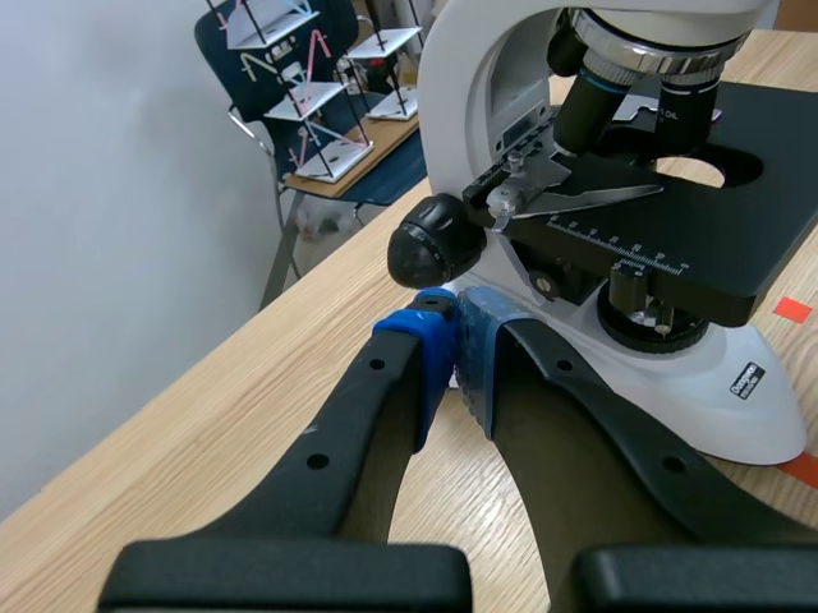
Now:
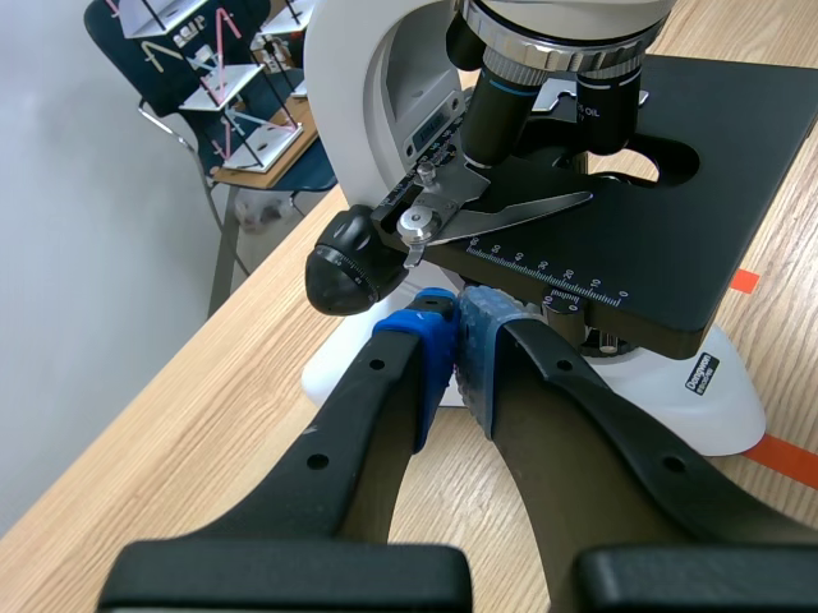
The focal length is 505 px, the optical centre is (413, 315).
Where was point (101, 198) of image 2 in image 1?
[181, 190]
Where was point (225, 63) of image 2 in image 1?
[312, 79]
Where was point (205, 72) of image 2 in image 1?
[292, 85]
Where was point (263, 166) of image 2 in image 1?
[333, 177]
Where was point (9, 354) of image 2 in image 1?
[81, 320]
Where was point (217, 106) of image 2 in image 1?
[300, 117]
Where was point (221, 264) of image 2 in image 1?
[277, 265]
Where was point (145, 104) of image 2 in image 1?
[234, 108]
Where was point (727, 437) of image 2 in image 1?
[764, 446]
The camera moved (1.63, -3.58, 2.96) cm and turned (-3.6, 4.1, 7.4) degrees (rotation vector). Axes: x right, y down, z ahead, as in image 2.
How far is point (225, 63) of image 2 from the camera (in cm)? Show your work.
In image 1: (312, 79)
Lens distortion: small
Without the rotation = (312, 79) rotated by (3.6, -4.1, -7.4) degrees = (237, 52)
Parallax in x = 237 - 225 = 12 px
Pixels from centre = 237 - 413 = -176 px
Depth = (focal length · move right - pixels from centre · move ahead) / parallax = (505 · 1.63 - (-176) · 2.96) / 12 = (823.15 - (-520.96)) / 12 = 1344.11 / 12 = 112.0 cm
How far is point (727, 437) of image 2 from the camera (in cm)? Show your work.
In image 1: (764, 446)
Lens distortion: small
Without the rotation = (764, 446) rotated by (3.6, -4.1, -7.4) degrees = (720, 366)
Parallax in y = 366 - 437 = -71 px
Pixels from centre = 366 - 315 = 51 px
Depth = (focal length · move down - pixels from centre · move ahead) / parallax = (505 · (-3.58) - 51 · 2.96) / (-71) = (-1807.9 - 150.96) / (-71) = -1958.86 / (-71) = 27.6 cm
